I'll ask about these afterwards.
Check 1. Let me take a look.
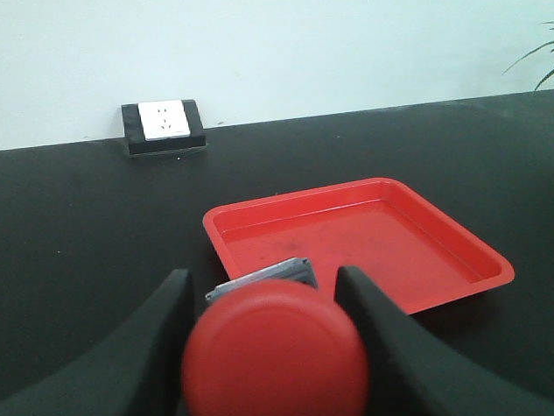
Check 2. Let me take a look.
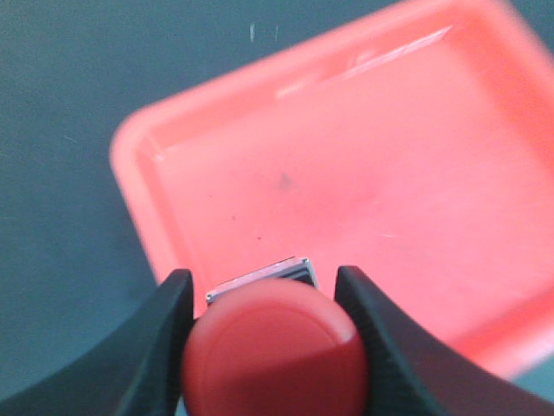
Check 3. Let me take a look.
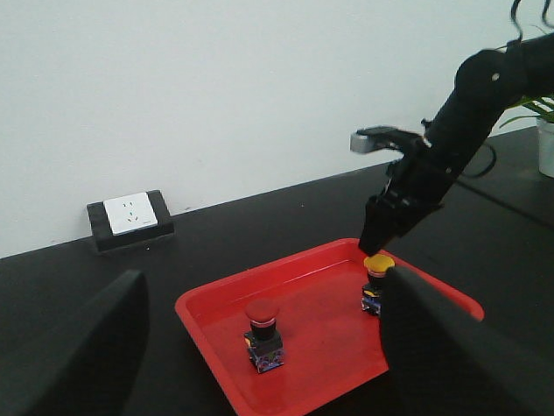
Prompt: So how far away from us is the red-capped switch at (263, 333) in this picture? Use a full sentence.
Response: The camera is separated from the red-capped switch at (263, 333) by 488 millimetres.

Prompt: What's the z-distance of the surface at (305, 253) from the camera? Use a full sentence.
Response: The surface at (305, 253) appears at a camera distance of 698 millimetres.

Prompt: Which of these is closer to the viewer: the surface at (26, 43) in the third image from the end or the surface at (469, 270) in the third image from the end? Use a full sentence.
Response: Comparing the surface at (26, 43) in the third image from the end with the surface at (469, 270) in the third image from the end, the nearer to the camera is the surface at (469, 270) in the third image from the end.

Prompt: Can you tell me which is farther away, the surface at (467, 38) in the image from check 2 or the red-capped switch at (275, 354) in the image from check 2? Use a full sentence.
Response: Of the surface at (467, 38) in the image from check 2 and the red-capped switch at (275, 354) in the image from check 2, the more remote from the camera is the surface at (467, 38) in the image from check 2.

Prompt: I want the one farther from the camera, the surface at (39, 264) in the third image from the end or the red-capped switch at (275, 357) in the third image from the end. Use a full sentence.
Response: Of the surface at (39, 264) in the third image from the end and the red-capped switch at (275, 357) in the third image from the end, the one farther from the camera is the surface at (39, 264) in the third image from the end.

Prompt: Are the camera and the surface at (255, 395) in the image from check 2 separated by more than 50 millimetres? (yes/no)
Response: yes

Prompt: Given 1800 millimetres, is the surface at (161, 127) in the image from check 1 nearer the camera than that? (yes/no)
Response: yes

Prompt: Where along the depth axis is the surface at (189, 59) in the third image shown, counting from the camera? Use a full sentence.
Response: Relative to the camera, the surface at (189, 59) in the third image shown sits at a depth of 870 millimetres.

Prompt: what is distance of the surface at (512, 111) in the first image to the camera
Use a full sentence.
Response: Along the camera's viewing axis, the surface at (512, 111) in the first image is 1130 millimetres out.

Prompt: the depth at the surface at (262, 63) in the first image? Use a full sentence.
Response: The surface at (262, 63) in the first image has a depth from the camera of 914 millimetres.

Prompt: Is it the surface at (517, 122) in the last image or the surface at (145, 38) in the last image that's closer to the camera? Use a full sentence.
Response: Between the surface at (517, 122) in the last image and the surface at (145, 38) in the last image, the one that comes first in depth is the surface at (145, 38) in the last image.

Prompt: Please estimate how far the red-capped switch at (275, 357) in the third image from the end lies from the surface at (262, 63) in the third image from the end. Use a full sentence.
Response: Measured point to point, the red-capped switch at (275, 357) in the third image from the end and the surface at (262, 63) in the third image from the end are 897 millimetres apart.

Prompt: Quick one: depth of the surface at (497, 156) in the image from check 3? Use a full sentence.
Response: The photo places the surface at (497, 156) in the image from check 3 at a depth of 1228 millimetres.

